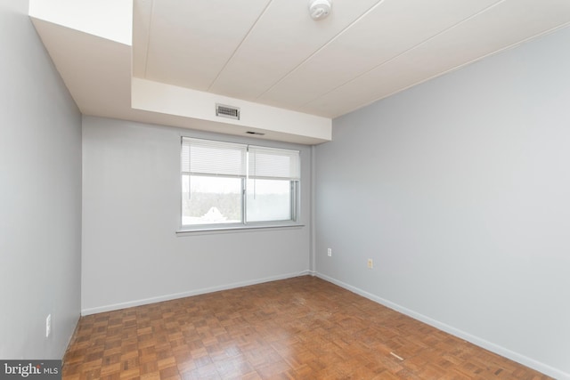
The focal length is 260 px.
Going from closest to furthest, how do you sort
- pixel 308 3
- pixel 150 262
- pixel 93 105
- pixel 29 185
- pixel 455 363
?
1. pixel 29 185
2. pixel 308 3
3. pixel 455 363
4. pixel 93 105
5. pixel 150 262

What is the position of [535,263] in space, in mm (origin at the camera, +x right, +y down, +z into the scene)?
(1897, 559, 1983)

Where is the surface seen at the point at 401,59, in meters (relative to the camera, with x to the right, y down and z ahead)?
(1.01, -1.14, 2.28)

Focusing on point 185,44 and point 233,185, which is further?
point 233,185

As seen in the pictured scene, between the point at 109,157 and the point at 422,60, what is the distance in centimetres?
333

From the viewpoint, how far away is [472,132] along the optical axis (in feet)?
7.72

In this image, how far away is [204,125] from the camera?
3182 mm

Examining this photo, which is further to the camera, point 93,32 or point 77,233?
point 77,233

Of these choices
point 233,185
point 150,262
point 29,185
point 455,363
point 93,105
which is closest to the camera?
point 29,185

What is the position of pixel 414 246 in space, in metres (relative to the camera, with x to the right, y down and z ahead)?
(1.39, 0.60, 2.81)

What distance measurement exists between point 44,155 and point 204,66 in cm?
144

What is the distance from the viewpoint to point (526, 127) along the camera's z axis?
2033 mm

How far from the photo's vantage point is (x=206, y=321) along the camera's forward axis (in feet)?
8.77

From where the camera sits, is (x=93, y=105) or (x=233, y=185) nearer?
(x=93, y=105)

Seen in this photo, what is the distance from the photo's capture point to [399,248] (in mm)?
2965

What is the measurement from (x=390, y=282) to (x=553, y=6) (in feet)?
8.79

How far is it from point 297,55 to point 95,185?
8.30 ft

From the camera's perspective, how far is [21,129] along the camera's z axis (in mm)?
1270

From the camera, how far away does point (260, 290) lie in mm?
3568

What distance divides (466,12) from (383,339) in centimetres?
262

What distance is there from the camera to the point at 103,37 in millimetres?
1483

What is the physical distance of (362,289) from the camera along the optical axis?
3412 millimetres

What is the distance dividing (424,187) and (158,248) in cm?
311
